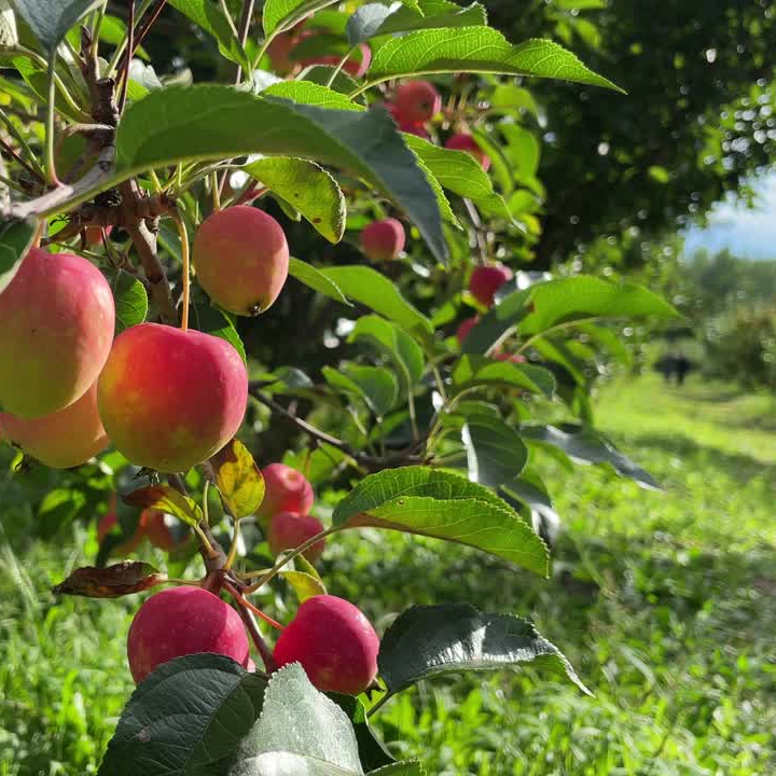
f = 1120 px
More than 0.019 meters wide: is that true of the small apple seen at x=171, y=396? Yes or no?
yes
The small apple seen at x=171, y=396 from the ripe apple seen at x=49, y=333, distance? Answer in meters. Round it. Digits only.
0.04
